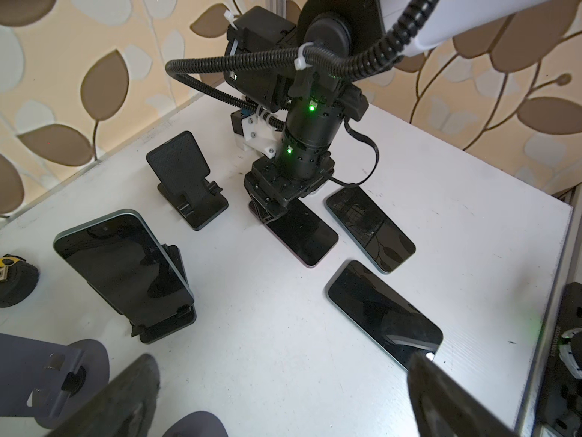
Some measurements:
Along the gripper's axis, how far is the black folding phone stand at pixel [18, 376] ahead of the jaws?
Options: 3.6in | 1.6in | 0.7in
3.6in
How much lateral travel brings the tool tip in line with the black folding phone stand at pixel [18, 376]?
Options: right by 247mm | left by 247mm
left by 247mm
